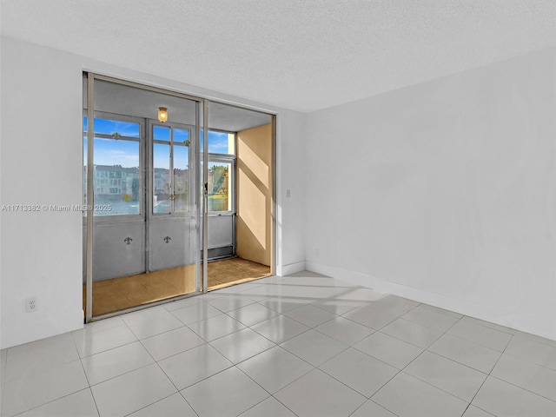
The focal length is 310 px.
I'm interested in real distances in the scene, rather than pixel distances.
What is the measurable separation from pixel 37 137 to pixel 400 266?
4.02m

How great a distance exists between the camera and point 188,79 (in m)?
3.41

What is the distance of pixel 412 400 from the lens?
194 centimetres

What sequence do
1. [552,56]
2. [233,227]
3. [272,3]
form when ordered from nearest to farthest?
[272,3], [552,56], [233,227]

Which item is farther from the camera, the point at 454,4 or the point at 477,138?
the point at 477,138

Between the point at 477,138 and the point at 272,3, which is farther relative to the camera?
the point at 477,138

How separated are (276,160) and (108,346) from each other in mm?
3229

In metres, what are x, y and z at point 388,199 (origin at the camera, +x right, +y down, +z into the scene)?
(1.41, -0.12, 3.90)

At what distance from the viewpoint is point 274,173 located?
15.6ft

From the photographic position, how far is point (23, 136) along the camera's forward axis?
258 centimetres

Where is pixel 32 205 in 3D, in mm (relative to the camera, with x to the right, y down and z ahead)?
(-2120, -26, 2641)

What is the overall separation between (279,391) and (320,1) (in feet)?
8.47

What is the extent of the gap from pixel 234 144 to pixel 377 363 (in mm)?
4631

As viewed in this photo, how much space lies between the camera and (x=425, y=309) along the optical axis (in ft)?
11.2

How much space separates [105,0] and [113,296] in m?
2.72

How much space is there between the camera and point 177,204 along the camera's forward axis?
145 inches

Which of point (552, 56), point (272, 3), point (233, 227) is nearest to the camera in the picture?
point (272, 3)

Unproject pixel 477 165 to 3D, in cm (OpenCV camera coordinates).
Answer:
(204, -44, 313)

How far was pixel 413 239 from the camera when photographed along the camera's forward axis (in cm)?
368

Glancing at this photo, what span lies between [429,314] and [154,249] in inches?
123

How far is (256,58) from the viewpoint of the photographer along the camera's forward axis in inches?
113

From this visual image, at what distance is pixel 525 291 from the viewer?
2877mm

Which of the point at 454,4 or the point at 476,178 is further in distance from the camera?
the point at 476,178
